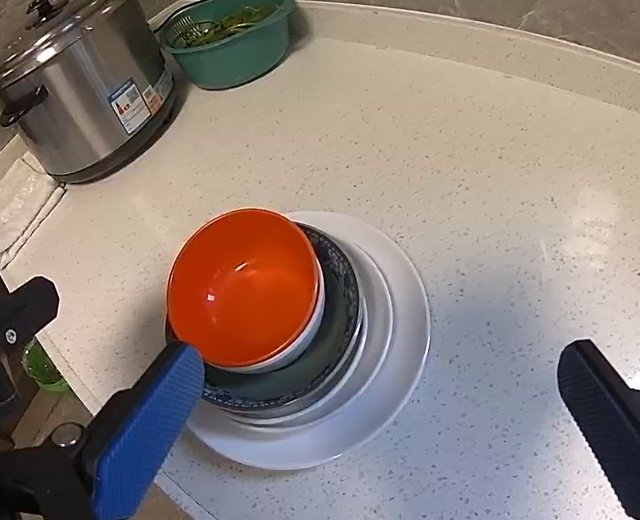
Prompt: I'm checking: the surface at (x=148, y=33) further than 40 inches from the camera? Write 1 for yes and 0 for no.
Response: 0

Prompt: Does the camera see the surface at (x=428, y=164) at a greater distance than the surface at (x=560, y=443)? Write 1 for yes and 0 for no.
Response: 1

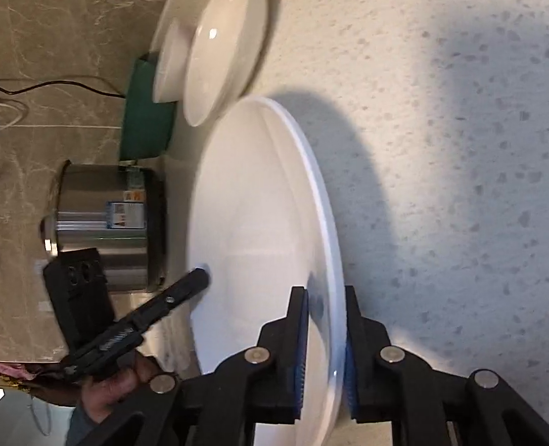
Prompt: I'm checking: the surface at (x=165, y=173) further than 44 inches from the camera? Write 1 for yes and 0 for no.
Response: 0

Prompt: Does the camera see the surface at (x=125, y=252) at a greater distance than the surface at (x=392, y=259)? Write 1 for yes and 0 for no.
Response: 1

